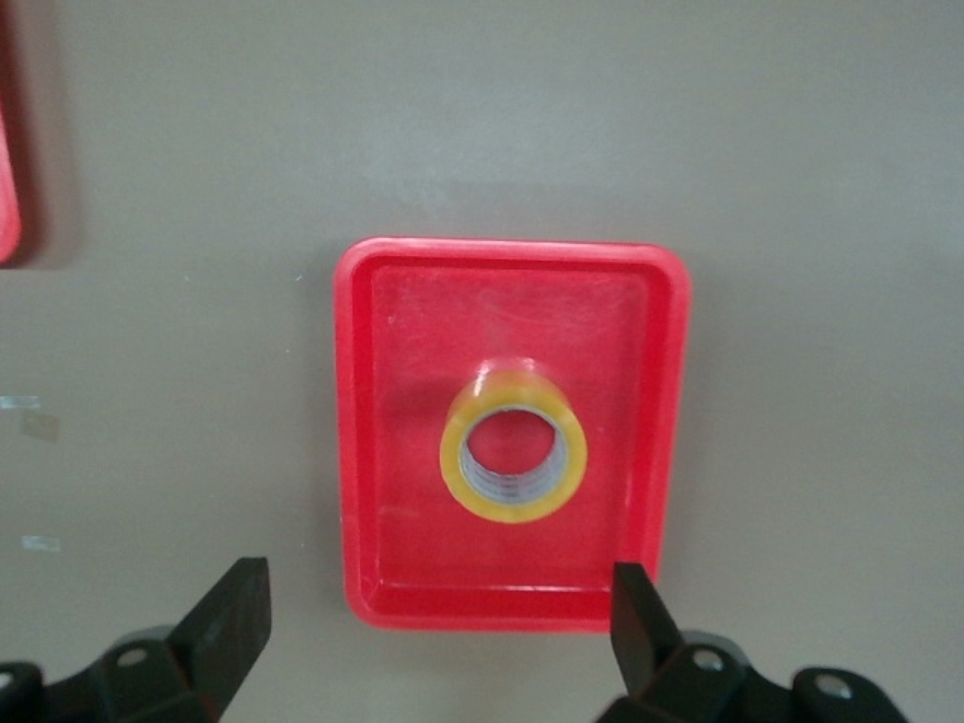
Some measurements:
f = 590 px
By how much, and which way, is the plain red shallow plastic tray seen at <430, 309> off to the side of the gripper? (Unit: cm)
Answer:
left by 3.1 cm
Is the tape seen at <530, 496> located at the right of the gripper, in this picture?
Answer:
yes
Please tell me how far I should go up or down in the tool frame to center on the plain red shallow plastic tray seen at <430, 309>. (Unit: cm)
Answer:
up by 6.8 cm
How much farther forward along the approach axis is the tape seen at <530, 496> than the fingertips? (Unit: cm)
Answer:
29.0 cm
Along the approach direction, how far is the plain red shallow plastic tray seen at <430, 309> past the fingertips? (Unit: cm)
Answer:
31.0 cm
